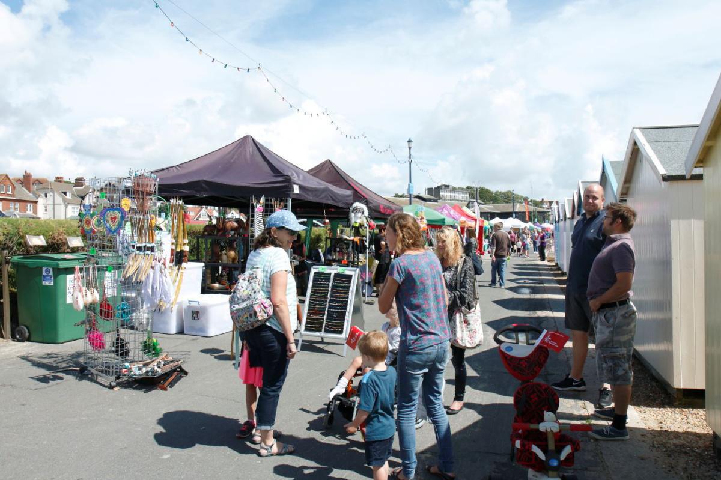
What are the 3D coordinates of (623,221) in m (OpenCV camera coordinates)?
(2.18, -0.15, 4.25)

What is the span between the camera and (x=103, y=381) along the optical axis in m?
5.45

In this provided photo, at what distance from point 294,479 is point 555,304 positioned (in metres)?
10.0

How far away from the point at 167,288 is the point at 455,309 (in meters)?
3.23

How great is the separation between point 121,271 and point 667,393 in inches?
229

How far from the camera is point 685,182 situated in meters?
4.96

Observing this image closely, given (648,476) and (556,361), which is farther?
(556,361)

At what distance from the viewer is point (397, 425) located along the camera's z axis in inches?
126

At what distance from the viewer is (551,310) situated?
1100 cm

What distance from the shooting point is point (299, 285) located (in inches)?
489

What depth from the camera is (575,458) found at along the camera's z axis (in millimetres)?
3795

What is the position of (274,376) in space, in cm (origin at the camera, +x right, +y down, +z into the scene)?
(-63, 100, 375)

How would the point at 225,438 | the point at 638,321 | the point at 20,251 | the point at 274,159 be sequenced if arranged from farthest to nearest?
the point at 274,159 > the point at 20,251 > the point at 638,321 > the point at 225,438

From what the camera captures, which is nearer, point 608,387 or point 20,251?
point 608,387

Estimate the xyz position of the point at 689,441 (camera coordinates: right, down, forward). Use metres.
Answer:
(2.62, 1.61, 4.09)

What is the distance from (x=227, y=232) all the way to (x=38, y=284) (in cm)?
428

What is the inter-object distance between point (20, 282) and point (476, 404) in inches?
250

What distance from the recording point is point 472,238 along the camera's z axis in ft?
40.0

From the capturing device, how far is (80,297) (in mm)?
5441

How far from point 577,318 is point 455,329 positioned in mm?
1482

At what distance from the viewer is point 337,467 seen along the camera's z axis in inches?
144

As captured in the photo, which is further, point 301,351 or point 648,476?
point 301,351

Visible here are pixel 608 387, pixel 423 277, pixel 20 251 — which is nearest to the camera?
pixel 423 277
